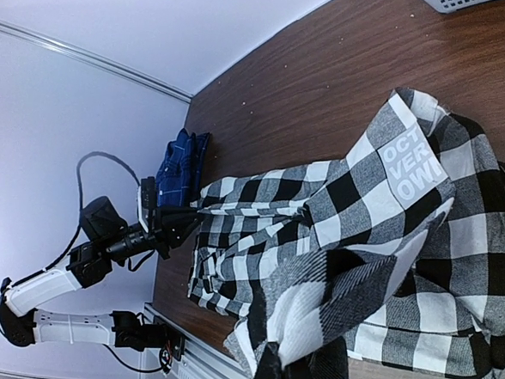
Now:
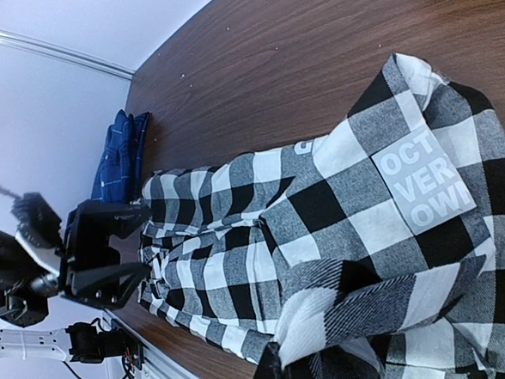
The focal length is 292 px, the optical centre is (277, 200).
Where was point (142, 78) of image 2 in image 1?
[201, 102]
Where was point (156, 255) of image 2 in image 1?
[212, 254]
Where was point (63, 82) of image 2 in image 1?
[127, 98]
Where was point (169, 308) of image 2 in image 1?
[220, 299]
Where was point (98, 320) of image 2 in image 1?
[141, 314]
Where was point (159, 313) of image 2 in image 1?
[208, 305]
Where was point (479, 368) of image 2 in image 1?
[476, 330]
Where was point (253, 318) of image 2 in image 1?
hidden
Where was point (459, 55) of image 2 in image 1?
[466, 95]
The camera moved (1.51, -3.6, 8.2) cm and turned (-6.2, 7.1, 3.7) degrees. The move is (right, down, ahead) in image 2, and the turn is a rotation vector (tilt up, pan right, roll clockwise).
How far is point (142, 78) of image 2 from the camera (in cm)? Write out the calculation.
Match in image 1: (201, 102)
Lens distortion: too large to triangulate
Depth ~ 69.9 cm
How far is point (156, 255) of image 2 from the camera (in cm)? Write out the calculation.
Match in image 1: (212, 254)
Lens distortion: too large to triangulate
Depth ~ 45.7 cm
